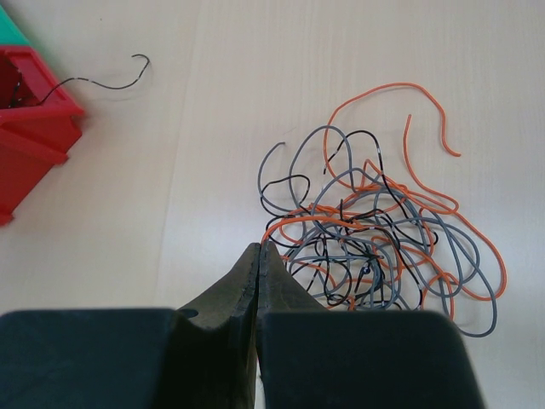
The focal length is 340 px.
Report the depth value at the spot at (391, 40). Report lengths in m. around 0.268m
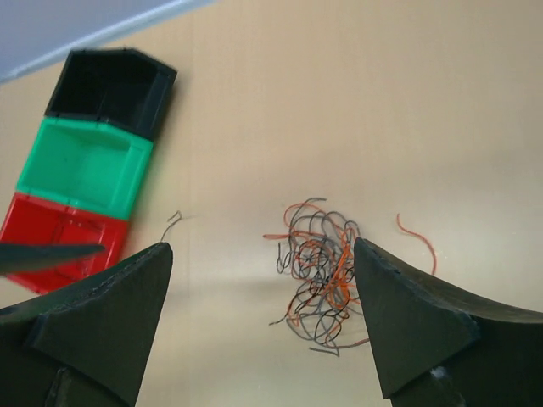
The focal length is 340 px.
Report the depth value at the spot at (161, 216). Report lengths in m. around 0.485m
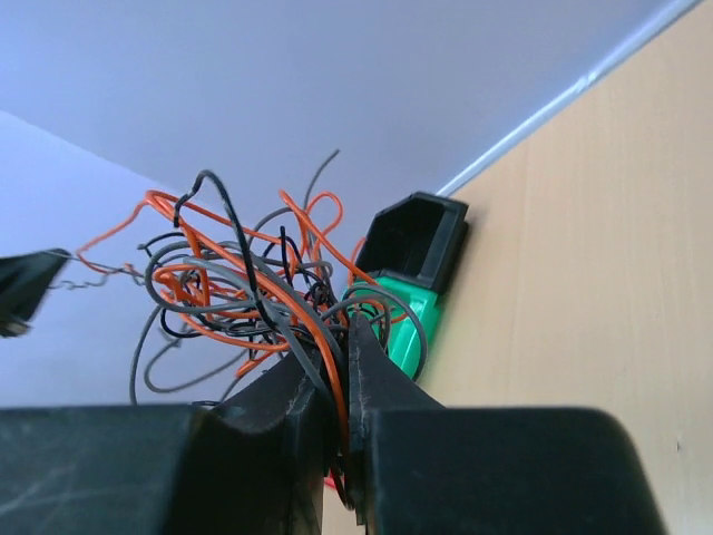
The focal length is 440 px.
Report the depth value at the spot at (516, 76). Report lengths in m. around 0.526m
